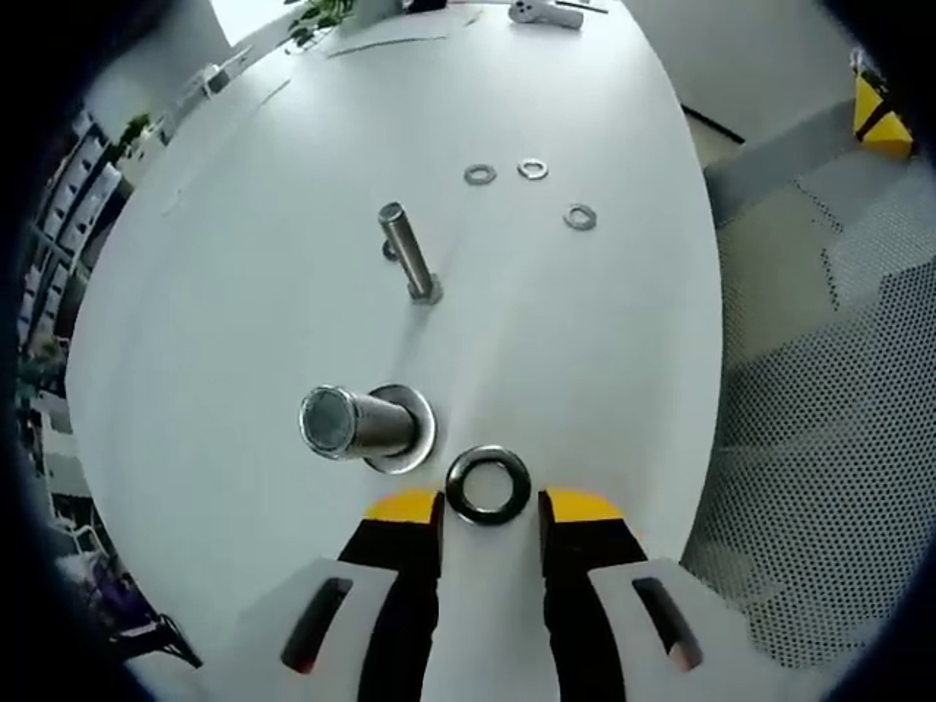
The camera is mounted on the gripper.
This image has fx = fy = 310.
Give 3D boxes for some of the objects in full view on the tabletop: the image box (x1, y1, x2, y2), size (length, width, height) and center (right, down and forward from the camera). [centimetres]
metal bolt: [300, 386, 417, 459], [1.9, 1.7, 6.7], [-3.0, 2.6, 10.1] cm
metal bolt: [379, 202, 442, 304], [1.3, 1.0, 6.1], [-2.2, -3.6, 12.1] cm

